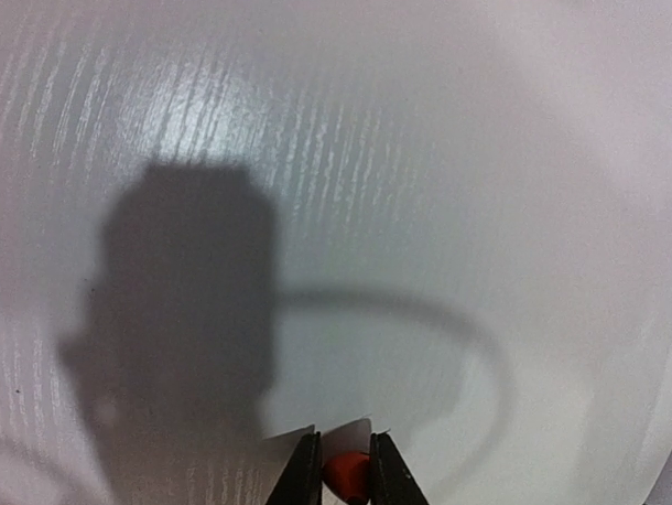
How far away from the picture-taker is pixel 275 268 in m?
0.084

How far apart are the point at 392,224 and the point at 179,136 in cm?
5.5

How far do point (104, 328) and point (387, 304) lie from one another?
0.069 m

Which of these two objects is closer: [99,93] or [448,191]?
[99,93]

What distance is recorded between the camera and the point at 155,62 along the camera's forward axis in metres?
0.067

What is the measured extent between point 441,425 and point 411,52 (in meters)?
0.113

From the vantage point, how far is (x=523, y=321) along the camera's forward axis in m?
0.119

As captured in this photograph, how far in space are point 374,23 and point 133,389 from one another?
0.107 meters

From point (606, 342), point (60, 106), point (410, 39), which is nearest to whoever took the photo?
point (60, 106)

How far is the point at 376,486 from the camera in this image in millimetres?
72

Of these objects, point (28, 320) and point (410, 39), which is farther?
point (410, 39)

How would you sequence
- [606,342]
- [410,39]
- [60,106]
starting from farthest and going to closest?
[606,342] → [410,39] → [60,106]

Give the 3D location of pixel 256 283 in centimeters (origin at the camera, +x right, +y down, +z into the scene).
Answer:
(-1.8, 0.7, 8.3)

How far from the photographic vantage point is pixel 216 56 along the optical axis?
0.072m

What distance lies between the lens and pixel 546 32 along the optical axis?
0.107 meters

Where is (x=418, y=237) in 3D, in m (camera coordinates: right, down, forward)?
(0.021, -0.004, 0.097)

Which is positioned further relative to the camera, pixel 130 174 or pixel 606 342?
pixel 606 342

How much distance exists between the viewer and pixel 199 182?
0.247ft

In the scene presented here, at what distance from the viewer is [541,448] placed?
5.56 inches

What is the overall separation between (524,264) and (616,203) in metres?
0.071

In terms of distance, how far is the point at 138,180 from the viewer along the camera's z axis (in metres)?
0.070

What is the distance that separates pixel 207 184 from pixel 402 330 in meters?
0.062

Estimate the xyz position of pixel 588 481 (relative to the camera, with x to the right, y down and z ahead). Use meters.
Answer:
(0.170, 0.154, 0.180)
